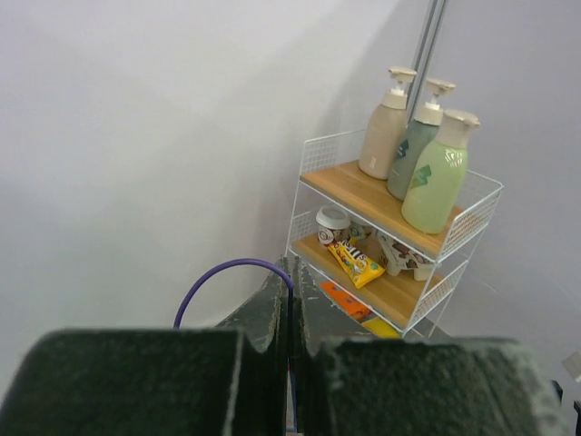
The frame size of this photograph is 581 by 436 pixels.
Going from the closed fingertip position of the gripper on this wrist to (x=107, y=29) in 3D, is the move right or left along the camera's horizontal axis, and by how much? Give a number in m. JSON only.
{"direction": "left", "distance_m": 0.250}

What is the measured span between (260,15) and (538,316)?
0.843 m

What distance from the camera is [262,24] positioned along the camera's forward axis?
0.599 meters

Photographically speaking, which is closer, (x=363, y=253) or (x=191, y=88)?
(x=191, y=88)

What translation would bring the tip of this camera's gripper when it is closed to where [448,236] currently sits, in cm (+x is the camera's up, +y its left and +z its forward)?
(-0.5, -21.4, 34.5)

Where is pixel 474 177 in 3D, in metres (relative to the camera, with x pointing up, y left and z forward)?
(0.094, -0.405, 0.804)

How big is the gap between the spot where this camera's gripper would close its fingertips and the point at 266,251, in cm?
73.9

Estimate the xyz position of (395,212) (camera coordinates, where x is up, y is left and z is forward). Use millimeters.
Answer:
(12, -169, 608)

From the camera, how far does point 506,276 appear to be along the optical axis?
82.3cm

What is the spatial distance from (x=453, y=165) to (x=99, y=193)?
54.6 centimetres

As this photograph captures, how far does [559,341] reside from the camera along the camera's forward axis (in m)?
0.765

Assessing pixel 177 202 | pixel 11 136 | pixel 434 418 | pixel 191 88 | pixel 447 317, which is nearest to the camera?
pixel 434 418

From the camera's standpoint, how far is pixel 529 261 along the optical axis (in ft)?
2.545

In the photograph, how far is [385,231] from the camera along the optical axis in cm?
57.4

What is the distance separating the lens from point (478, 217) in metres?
0.610

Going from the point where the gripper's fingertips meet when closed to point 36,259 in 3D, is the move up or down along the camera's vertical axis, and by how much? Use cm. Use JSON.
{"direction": "down", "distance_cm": 4.4}

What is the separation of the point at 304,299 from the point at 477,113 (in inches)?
33.15

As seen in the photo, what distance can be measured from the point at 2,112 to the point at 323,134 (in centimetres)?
57.2

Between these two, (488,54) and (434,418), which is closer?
(434,418)

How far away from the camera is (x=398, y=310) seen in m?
0.638

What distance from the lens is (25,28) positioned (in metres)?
0.422

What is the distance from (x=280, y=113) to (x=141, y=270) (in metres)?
0.409

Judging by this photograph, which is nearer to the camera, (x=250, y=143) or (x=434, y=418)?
(x=434, y=418)

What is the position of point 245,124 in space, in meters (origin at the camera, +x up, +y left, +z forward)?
(0.178, 0.096, 0.674)

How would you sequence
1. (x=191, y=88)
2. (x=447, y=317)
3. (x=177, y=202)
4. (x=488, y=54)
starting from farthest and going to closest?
(x=447, y=317), (x=488, y=54), (x=177, y=202), (x=191, y=88)

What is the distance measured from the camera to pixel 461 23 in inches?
30.41

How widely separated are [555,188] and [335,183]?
447 millimetres
